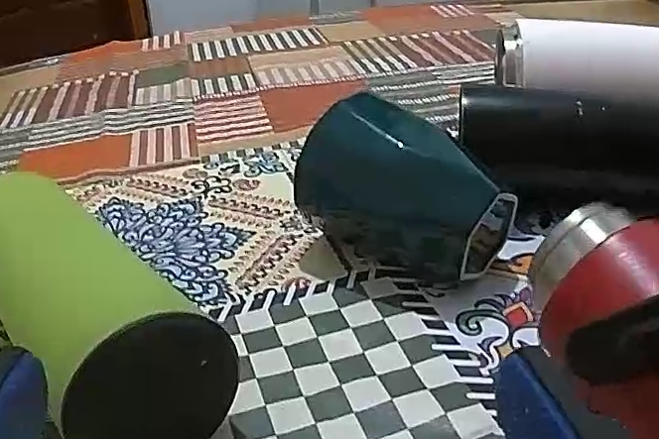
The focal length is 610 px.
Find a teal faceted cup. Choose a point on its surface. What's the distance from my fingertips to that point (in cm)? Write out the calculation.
Where the fingertips would meet: at (272, 345), depth ≈ 13.1 cm
Teal faceted cup: at (402, 193), depth ≈ 25.2 cm
Ahead = object depth − fingertip depth = 25.2 − 13.1 = 12.1 cm
Right of the fingertips ≈ 5.4 cm
Down from the fingertips ≈ -3.2 cm
Straight-line distance = √(ahead² + right² + down²) = √(12.1² + 5.4² + (-3.2)²) = 13.6 cm
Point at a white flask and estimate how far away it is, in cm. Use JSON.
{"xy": [610, 54], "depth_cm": 32.0}
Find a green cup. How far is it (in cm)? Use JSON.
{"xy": [94, 312], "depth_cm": 18.0}
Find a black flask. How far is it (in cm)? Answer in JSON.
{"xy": [620, 144], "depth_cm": 27.5}
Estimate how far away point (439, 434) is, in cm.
19.6
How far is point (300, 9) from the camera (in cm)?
188.4
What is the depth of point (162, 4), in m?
2.15
